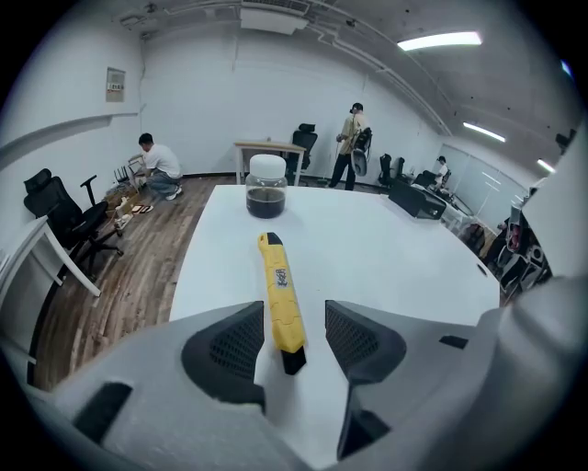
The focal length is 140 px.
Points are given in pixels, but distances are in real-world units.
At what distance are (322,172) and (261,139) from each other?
1.496 m

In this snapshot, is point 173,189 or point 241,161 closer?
point 173,189

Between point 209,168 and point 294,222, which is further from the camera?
point 209,168

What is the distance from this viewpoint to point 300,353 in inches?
3.80

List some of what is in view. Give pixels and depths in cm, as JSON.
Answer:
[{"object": "yellow utility knife", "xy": [280, 290], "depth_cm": 13.3}]

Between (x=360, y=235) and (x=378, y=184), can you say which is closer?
(x=360, y=235)

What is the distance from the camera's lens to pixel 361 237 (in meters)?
0.259

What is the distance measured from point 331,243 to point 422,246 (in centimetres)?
25.8

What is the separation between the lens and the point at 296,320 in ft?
0.373

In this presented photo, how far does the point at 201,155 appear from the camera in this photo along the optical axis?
206.7 centimetres

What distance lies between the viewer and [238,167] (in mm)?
1690

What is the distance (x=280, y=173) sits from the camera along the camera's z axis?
0.714 ft

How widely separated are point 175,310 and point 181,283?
3.3cm

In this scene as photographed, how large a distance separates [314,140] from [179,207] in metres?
2.394

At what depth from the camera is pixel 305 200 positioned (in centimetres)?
34.6

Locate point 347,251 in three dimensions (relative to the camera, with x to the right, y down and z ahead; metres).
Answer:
(0.088, 0.027, 0.220)

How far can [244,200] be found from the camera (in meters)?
0.299

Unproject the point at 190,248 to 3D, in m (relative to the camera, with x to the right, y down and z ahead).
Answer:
(-0.146, 0.019, 0.169)
